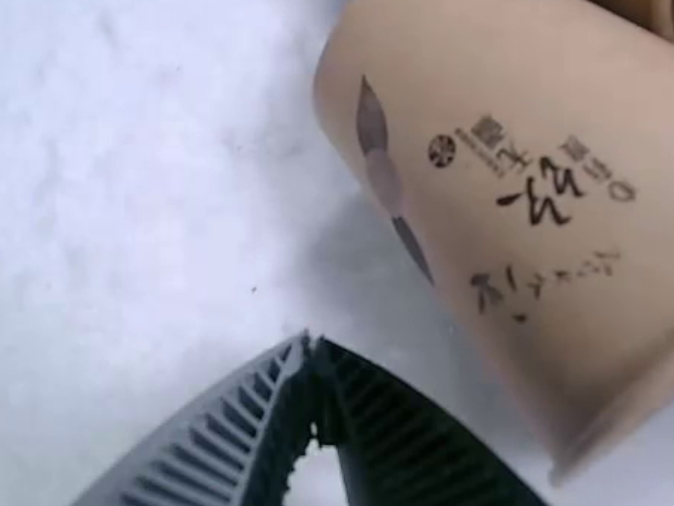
Find the distance between the spot at x=351, y=308 and the spot at x=29, y=276. I need it in inches. Digits only. -> 3.1
Find the depth of the spot at x=644, y=487. I need it in inches. Digits only. -> 5.3
Estimate depth: the spot at x=29, y=276. I need it in inches. Digits only. -> 6.5
The spot at x=210, y=197 — depth, in inches? Digits only. -> 6.3
Work out how far the spot at x=134, y=100 is from the camera's viewpoint. I need it in inches. Digits only. -> 6.7
What distance is the spot at x=661, y=191 from the camera at, in inches? Digits only. -> 3.2
Work out which of the spot at x=445, y=87 and the spot at x=351, y=308 is closer to the camera. -> spot at x=445, y=87
Measure the spot at x=134, y=100 to the spot at x=644, y=487, straight line. I need it in inches. Digits only. -> 5.6
